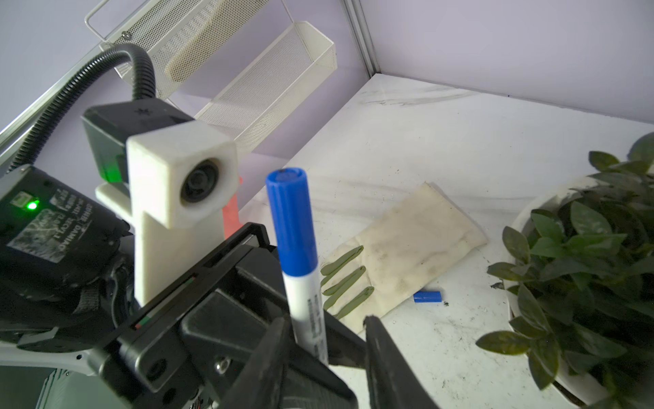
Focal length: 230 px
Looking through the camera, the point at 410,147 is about 18 in away.
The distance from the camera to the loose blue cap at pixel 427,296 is 12 in.
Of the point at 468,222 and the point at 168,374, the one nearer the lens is the point at 168,374.
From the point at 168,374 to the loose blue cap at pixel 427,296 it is 12 in.
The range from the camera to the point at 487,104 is 17 in.
